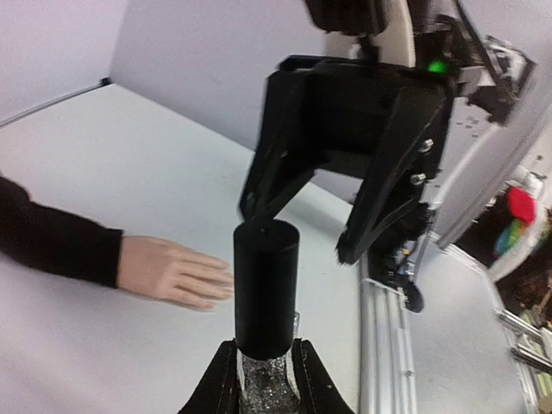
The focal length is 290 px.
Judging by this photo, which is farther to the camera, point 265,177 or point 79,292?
point 79,292

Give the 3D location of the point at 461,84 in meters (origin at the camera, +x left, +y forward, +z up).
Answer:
(-0.156, 0.190, 0.095)

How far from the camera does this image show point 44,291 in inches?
9.55

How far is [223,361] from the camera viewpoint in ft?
0.25

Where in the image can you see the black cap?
[266, 289]

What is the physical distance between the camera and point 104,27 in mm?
556

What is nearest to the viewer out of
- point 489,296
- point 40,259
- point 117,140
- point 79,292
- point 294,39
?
point 40,259

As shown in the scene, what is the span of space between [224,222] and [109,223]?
0.581ft

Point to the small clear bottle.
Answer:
(263, 375)

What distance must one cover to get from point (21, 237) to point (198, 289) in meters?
0.21

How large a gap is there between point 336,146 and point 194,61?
608 mm

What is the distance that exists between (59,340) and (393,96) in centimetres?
33.7

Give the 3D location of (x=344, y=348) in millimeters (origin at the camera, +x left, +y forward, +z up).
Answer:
(-105, 362, -204)

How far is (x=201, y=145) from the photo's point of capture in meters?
0.61

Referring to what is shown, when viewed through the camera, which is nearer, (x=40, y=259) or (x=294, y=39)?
(x=40, y=259)

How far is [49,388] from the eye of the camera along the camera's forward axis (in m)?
0.18

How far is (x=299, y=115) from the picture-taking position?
14.4 centimetres

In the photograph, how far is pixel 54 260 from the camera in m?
0.25

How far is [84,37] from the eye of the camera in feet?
1.67
